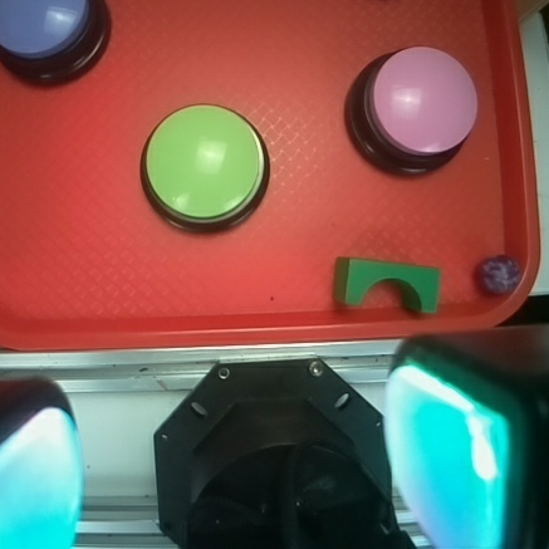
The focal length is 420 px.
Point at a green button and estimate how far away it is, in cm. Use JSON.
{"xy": [204, 163], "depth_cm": 26.1}
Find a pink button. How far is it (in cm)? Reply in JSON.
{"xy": [422, 102], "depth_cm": 26.5}
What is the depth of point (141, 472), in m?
0.290
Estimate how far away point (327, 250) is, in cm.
29.7
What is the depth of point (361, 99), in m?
0.276
